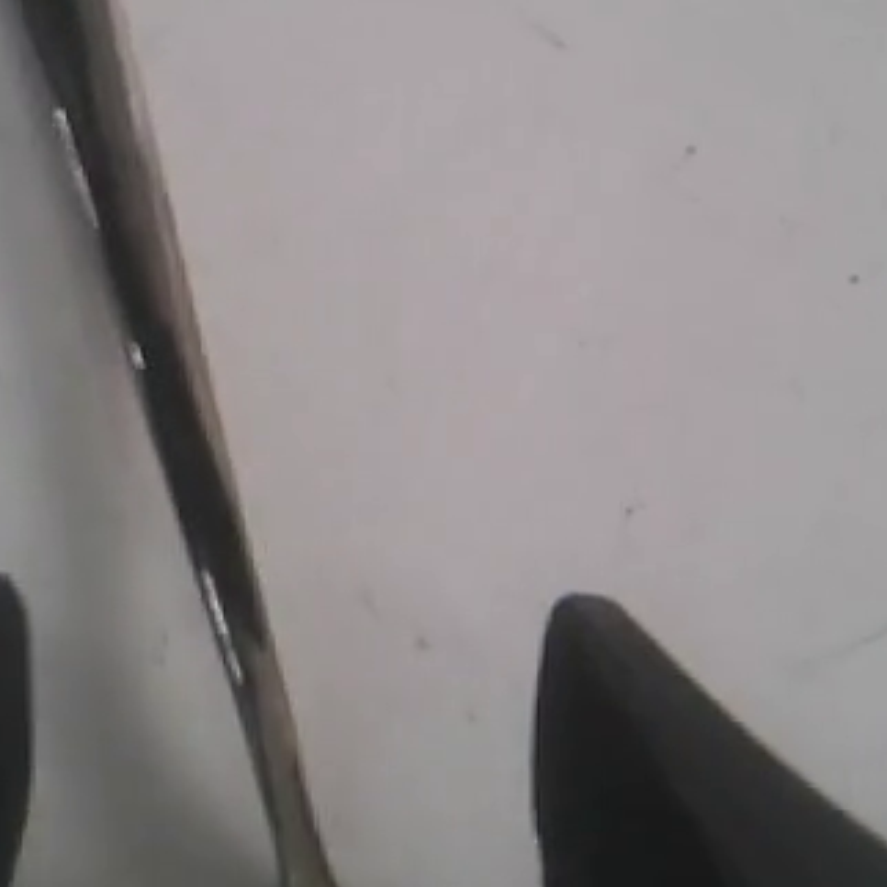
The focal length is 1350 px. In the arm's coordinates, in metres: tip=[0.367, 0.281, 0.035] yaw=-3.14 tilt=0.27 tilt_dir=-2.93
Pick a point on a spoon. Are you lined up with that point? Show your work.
Spoon: at (166, 387)
Where the gripper would land: (234, 616)
Gap right in the image ≈ -0.007 m
Gap up in the image ≈ 0.026 m
Image right, in the arm's axes = (cos(yaw), sin(yaw)) = (cos(-3.14), sin(-3.14)) = (-1.000, -0.002)
Image up, in the arm's axes = (-sin(yaw), cos(yaw)) = (0.002, -1.000)
Move = gap right · image right + gap up · image up = -0.007 · (-1.000, -0.002) + 0.026 · (0.002, -1.000) = (0.007, -0.026) m
Goal = tip + move = (0.367, 0.281) + (0.007, -0.026) = (0.374, 0.255) m
Length of the move = √(0.007² + (-0.026)²) = 0.027 m
Lined up (within 0.02 m)? 0.027 ≥ 0.02, so no
